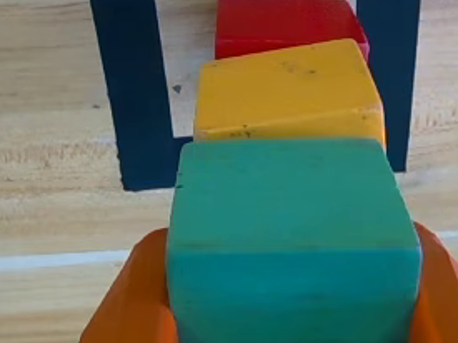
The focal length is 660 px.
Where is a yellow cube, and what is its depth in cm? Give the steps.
Pixel: (303, 90)
Edge pixels: (199, 89), (377, 92)
Apparent span = √((377 - 199)² + (92 - 89)²) = 178 px
Physical span ≈ 4.0 cm
Depth = focal length · physical span / apparent span = 660 · 4.0 / 178 = 14.8 cm
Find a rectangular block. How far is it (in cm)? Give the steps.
Pixel: (293, 263)
Edge pixels: (169, 280), (419, 275)
Apparent span = √((419 - 169)² + (280 - 275)²) = 250 px
Physical span ≈ 4.0 cm
Depth = focal length · physical span / apparent span = 660 · 4.0 / 250 = 10.6 cm
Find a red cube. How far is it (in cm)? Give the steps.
Pixel: (255, 24)
Edge pixels: (217, 27), (362, 28)
Apparent span = √((362 - 217)² + (28 - 27)²) = 145 px
Physical span ≈ 4.0 cm
Depth = focal length · physical span / apparent span = 660 · 4.0 / 145 = 18.2 cm
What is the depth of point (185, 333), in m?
0.111
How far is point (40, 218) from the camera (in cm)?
24.6
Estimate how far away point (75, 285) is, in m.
0.264
